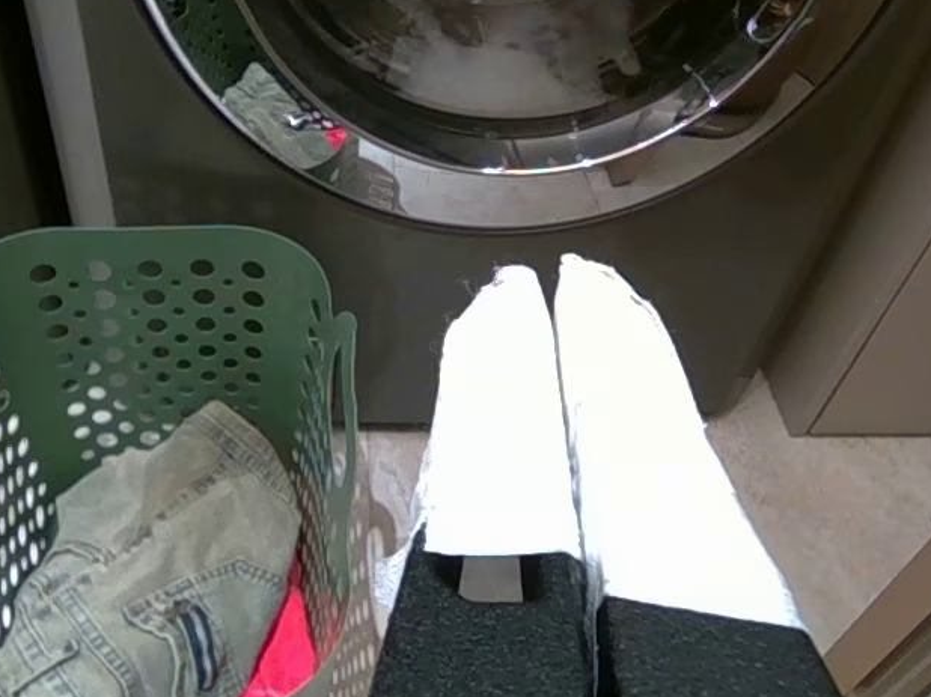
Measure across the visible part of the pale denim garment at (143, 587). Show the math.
True span ≈ 19.2 cm
Endpoints: (51, 548), (265, 639)
Apparent span = √((265 − 51)² + (639 − 548)²) = 233 px
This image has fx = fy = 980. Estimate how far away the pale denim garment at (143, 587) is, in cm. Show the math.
Depth = focal length × true span / apparent span = 980 × 19.2 / 233 = 80.8 cm
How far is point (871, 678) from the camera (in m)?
0.825
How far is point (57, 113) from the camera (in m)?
0.765
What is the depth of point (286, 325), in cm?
83.6
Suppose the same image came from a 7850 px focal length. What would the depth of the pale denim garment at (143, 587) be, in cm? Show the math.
Depth = focal length × true span / apparent span = 7850 × 19.2 / 233 = 646.9 cm
